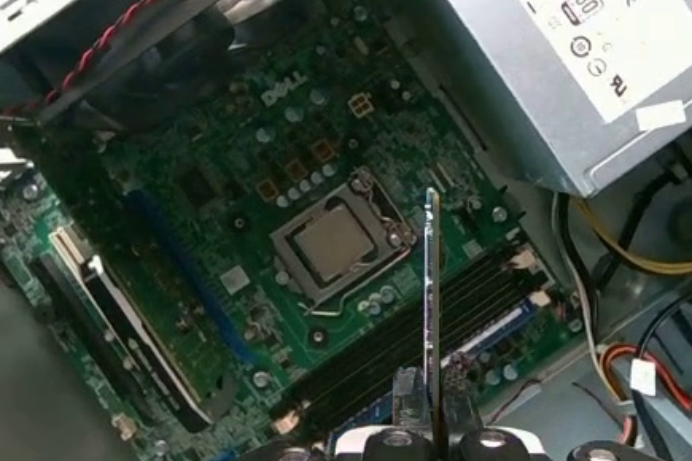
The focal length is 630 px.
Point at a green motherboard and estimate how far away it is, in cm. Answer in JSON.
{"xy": [255, 224], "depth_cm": 34.1}
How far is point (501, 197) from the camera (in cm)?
34.6
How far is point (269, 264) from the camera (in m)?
0.341
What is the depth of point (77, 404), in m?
0.329
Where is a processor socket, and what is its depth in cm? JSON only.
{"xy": [350, 236], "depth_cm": 33.6}
